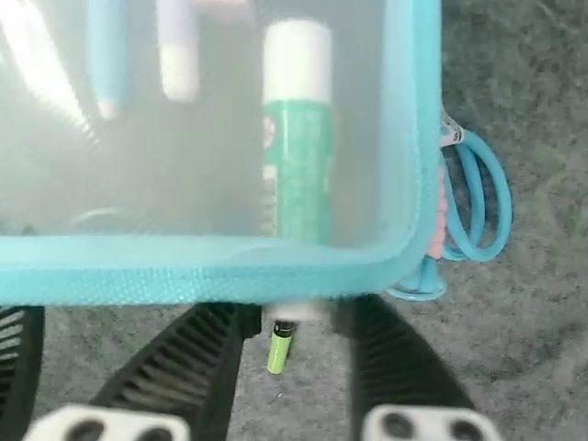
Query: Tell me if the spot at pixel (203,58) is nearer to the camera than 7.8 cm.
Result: No.
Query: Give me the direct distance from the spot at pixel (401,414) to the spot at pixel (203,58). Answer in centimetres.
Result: 14.4 cm.
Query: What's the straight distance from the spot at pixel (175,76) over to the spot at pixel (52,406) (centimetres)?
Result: 20.9 cm.
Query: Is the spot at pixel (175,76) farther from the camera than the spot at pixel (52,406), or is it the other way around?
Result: The spot at pixel (52,406).
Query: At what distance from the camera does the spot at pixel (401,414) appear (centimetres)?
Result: 7.6 cm.
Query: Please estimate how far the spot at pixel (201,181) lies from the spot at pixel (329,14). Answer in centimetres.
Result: 8.5 cm.
